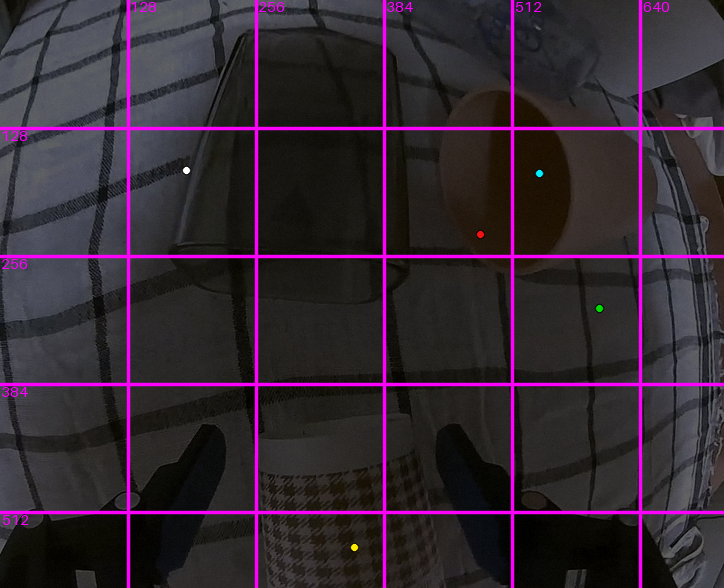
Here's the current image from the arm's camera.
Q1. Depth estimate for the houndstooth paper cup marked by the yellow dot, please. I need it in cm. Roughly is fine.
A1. 7 centimetres

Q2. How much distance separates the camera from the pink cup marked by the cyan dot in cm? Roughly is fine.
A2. 14 centimetres

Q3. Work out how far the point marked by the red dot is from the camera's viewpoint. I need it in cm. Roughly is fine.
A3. 14 centimetres

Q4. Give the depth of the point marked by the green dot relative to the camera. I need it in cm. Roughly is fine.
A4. 17 centimetres

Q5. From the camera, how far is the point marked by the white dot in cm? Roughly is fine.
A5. 13 centimetres

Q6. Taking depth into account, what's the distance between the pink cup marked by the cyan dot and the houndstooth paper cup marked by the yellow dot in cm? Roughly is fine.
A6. 16 centimetres

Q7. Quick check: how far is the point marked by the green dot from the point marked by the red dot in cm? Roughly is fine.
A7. 9 centimetres

